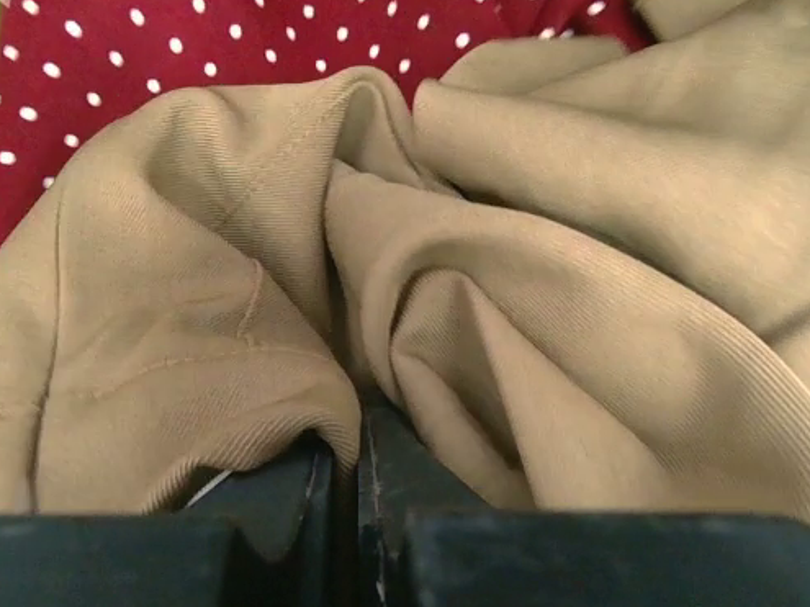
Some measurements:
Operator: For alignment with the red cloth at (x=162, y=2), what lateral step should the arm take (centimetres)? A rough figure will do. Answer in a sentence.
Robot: The lateral shift required before the jaws line up with the red cloth at (x=162, y=2) is 5 cm to the left.
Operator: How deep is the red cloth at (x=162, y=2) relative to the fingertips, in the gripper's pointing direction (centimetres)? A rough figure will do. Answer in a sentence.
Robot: The forward distance from the fingertips along the gripper's pointing direction to the red cloth at (x=162, y=2) is 10 cm.
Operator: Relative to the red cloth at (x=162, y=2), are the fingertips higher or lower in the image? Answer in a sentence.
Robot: In the image, the fingertips appear lower than the red cloth at (x=162, y=2).
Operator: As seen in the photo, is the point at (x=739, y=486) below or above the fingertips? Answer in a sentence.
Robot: The point at (x=739, y=486) appears below the fingertips in the photo.
